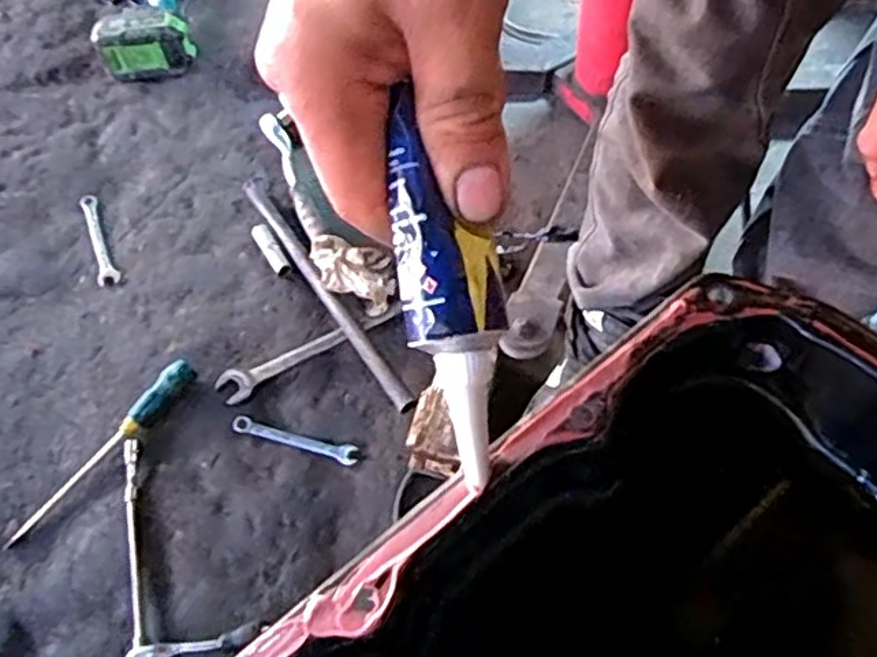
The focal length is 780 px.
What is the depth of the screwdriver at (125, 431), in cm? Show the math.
Opposite edges: (187, 361), (10, 548)
Real span across the line of sight: about 26.8 cm
Apparent span = sqrt((187 - 10)^2 + (548 - 361)^2) = 257 px
Distance = focal length * real span / apparent span = 780 * 26.8 / 257 = 81.3 cm
